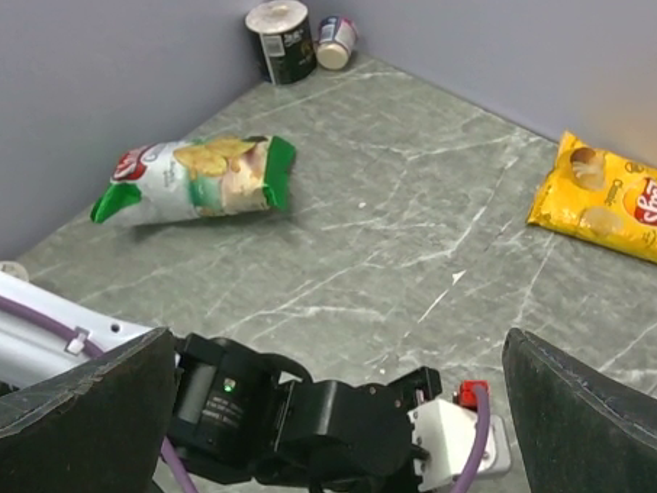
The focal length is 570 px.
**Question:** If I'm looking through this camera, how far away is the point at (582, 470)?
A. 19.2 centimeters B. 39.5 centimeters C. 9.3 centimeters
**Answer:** C.

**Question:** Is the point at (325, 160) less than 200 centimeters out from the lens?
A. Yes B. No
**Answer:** A.

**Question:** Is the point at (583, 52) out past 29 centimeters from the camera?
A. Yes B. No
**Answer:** A.

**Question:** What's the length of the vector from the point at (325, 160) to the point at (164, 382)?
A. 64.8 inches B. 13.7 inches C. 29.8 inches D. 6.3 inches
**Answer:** C.

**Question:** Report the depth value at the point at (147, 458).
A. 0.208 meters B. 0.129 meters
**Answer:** B.

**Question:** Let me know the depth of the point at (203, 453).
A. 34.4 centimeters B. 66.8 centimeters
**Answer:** A.

